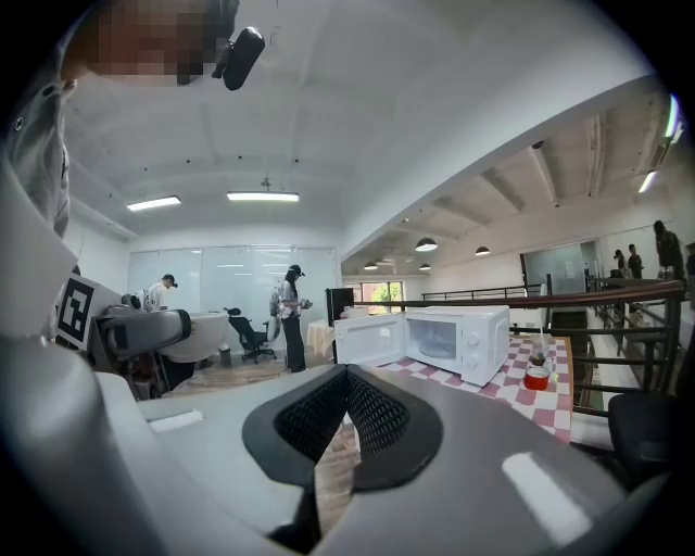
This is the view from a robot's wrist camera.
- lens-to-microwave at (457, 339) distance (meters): 0.5
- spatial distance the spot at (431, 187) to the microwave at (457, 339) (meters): 1.6
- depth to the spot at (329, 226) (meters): 4.1
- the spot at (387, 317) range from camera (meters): 0.8
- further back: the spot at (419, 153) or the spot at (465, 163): spot at (419, 153)
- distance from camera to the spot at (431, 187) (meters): 1.5
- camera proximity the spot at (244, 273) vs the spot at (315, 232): spot at (244, 273)
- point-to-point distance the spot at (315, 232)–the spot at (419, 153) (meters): 2.9
